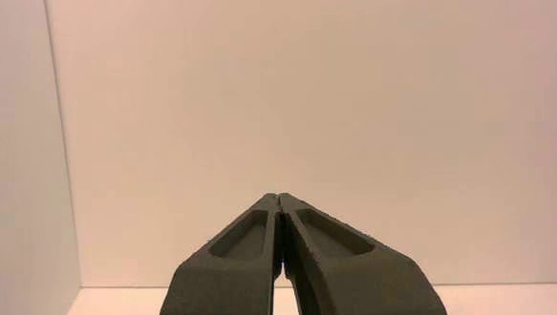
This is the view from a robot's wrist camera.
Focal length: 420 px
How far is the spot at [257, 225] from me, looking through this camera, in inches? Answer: It's about 4.4 in away.
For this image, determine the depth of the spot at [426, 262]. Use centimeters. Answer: The camera is 70.1 cm from the spot at [426, 262].
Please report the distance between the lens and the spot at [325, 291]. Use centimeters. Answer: Roughly 8.5 cm.
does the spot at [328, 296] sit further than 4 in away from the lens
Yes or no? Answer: No.
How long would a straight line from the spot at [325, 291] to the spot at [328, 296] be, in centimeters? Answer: 0.2 cm
